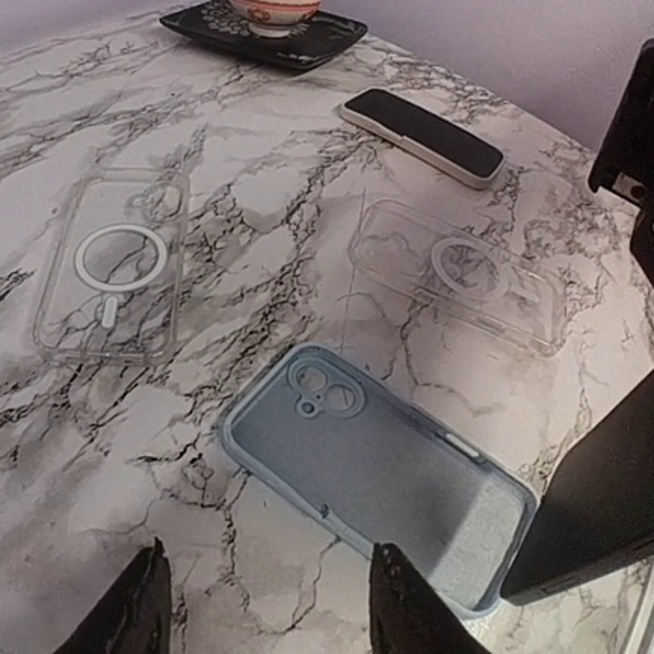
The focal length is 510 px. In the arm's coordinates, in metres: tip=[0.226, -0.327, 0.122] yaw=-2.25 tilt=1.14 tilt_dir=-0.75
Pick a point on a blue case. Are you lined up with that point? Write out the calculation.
Blue case: pixel (354, 455)
Going straight down, the gripper lands at: (228, 620)
Gap right in the image: about 0.058 m
Gap up in the image: about 0.078 m
Image right, in the arm's axes = (cos(yaw), sin(yaw)) = (cos(-2.25), sin(-2.25)) = (-0.628, -0.778)
Image up, in the arm's axes = (-sin(yaw), cos(yaw)) = (0.778, -0.628)
Move = gap right * image right + gap up * image up = 0.058 * (-0.628, -0.778) + 0.078 * (0.778, -0.628) = (0.024, -0.094) m
New position = tip + move = (0.226, -0.327) + (0.024, -0.094) = (0.250, -0.421) m
Length of the move = sqrt(0.024^2 + (-0.094)^2) = 0.097 m
Lined up (within 0.02 m)? 0.097 >= 0.02, so no
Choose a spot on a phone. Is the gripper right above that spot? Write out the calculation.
Phone: pixel (455, 151)
Going straight down, the gripper lands at: (228, 620)
Gap right in the image: about 0.181 m
Gap up in the image: about 0.347 m
Image right, in the arm's axes = (cos(yaw), sin(yaw)) = (cos(-2.25), sin(-2.25)) = (-0.628, -0.778)
Image up, in the arm's axes = (-sin(yaw), cos(yaw)) = (0.778, -0.628)
Move = gap right * image right + gap up * image up = 0.181 * (-0.628, -0.778) + 0.347 * (0.778, -0.628) = (0.156, -0.359) m
New position = tip + move = (0.226, -0.327) + (0.156, -0.359) = (0.382, -0.686) m
Length of the move = sqrt(0.156^2 + (-0.359)^2) = 0.391 m
Lined up (within 0.02 m)? 0.391 >= 0.02, so no
